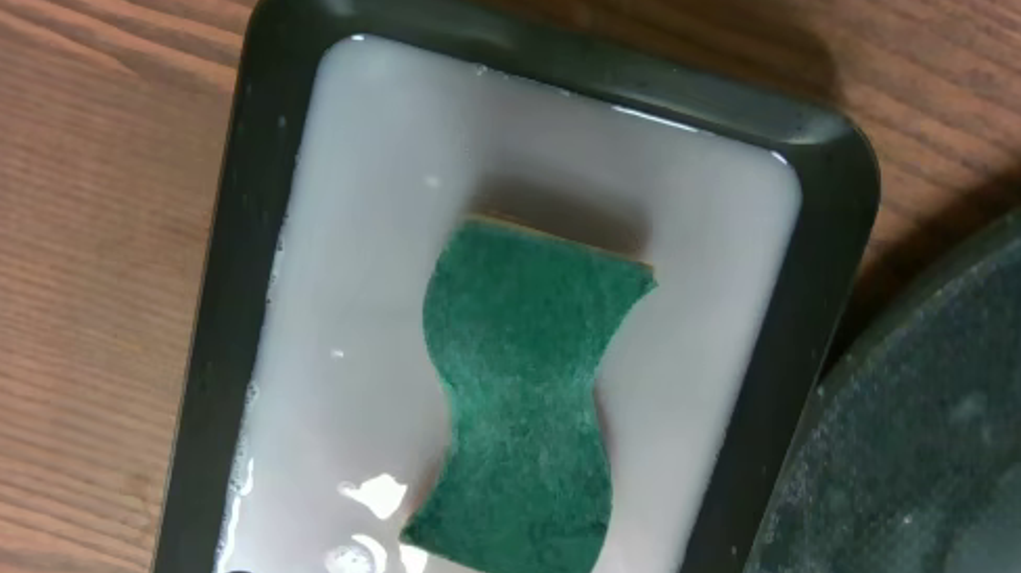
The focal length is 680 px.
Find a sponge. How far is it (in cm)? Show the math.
Position in the image: (530, 295)
Opposite edges: (486, 571), (550, 236)
Size in pixels = √((550 − 486)² + (571 − 236)²) = 341 px
Real size ≈ 11.3 cm
Depth = focal length × real size ÷ size in pixels = 680 × 11.3 ÷ 341 = 22.5 cm
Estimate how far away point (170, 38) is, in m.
0.227
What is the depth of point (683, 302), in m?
0.242
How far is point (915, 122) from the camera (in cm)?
23.2
